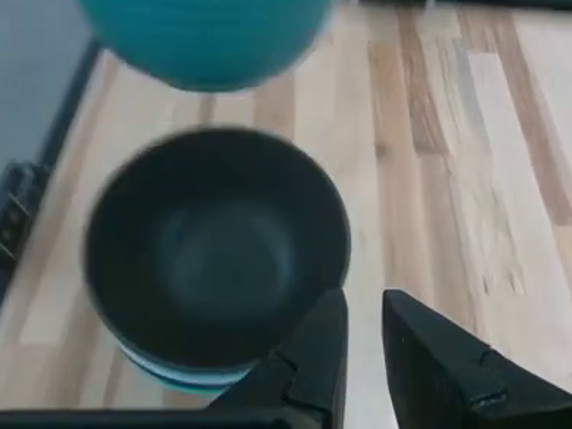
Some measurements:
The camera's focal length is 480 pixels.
Quick one: the surface at column 149, row 134 or the surface at column 420, row 39, which is farther out from the camera? The surface at column 420, row 39 is the more distant one.
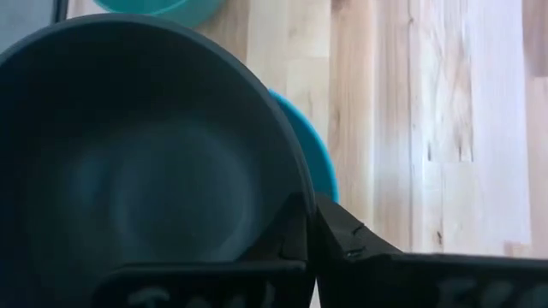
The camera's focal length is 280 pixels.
Quick one: the surface at column 46, row 82 or the surface at column 408, row 15, which is farther out from the camera? The surface at column 408, row 15 is the more distant one.
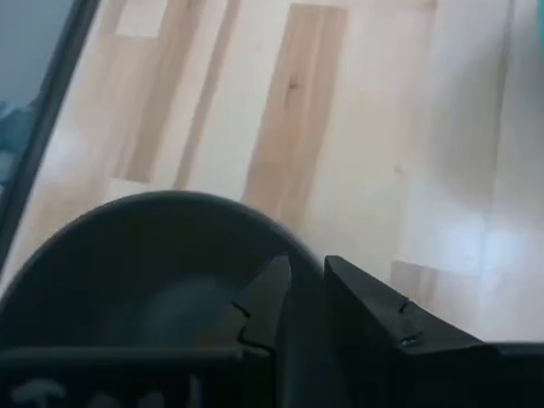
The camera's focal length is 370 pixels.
Quick one: the surface at column 69, row 294 or the surface at column 481, row 105, which is farther out from the camera? The surface at column 481, row 105 is the more distant one.
